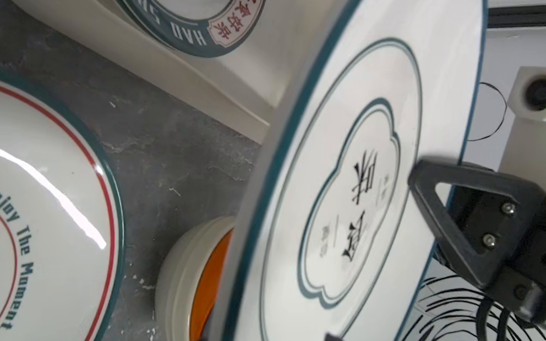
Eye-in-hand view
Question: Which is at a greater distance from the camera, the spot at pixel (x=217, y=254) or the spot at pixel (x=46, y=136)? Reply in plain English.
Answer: The more distant is the spot at pixel (x=217, y=254).

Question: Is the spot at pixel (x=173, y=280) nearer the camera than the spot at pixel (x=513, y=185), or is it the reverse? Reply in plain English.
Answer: Looks like the spot at pixel (x=513, y=185).

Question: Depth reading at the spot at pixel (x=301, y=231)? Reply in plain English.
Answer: Roughly 10.3 centimeters from the viewpoint.

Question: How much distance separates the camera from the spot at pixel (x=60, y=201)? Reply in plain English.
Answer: The depth is 21.3 centimeters.

